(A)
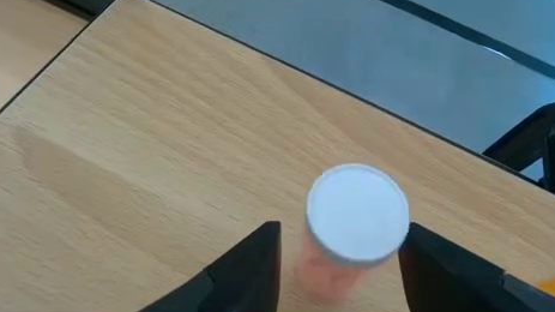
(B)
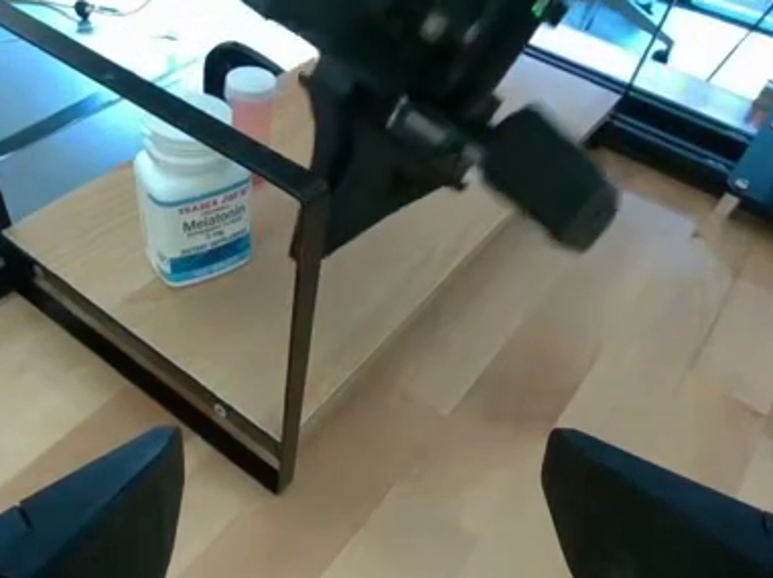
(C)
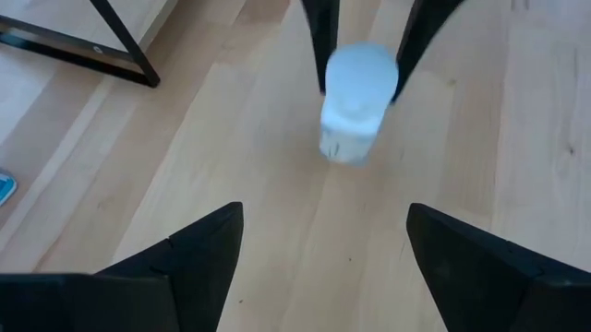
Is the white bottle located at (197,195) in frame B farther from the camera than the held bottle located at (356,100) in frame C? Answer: Yes.
